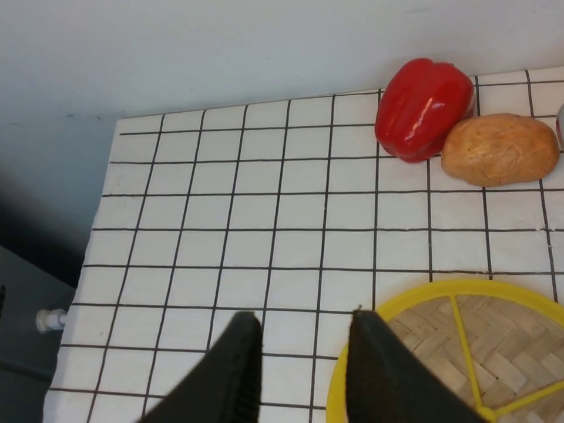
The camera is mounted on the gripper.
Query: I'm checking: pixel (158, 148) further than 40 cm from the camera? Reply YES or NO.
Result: YES.
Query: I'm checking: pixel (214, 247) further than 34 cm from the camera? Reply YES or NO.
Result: YES.
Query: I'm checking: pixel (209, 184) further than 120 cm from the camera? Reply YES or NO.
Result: NO.
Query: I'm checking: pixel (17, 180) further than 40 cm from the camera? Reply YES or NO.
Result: YES.
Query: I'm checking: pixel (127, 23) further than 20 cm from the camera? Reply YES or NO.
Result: YES.
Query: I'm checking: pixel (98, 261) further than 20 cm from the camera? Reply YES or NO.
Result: YES.
